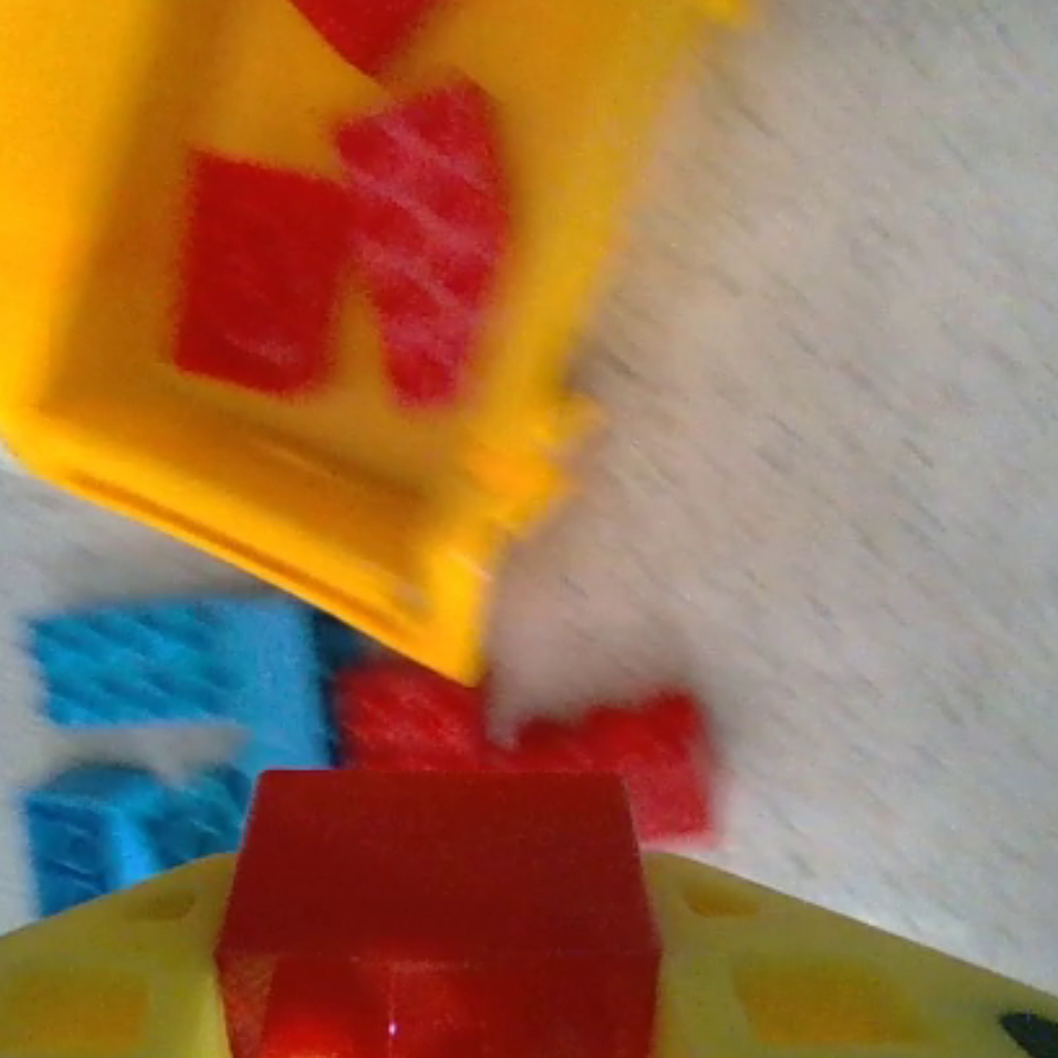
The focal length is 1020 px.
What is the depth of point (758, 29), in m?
0.200
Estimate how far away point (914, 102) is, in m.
0.194
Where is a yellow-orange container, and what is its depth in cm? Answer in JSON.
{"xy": [63, 289], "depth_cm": 21.3}
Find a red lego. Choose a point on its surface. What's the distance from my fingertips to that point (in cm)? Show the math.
Where the fingertips would meet: pixel (441, 908), depth: about 9.3 cm
Red lego: pixel (436, 895), depth: about 7.5 cm
Forward = object depth - fingertip depth = 7.5 - 9.3 = -1.8 cm
Right of the fingertips: about -0.1 cm
Down from the fingertips: about -0.8 cm
Total distance = sqrt(forward^2 + right^2 + down^2) = sqrt((-1.8)^2 + (-0.1)^2 + (-0.8)^2) = 2.0 cm
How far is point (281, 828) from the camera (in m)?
0.082
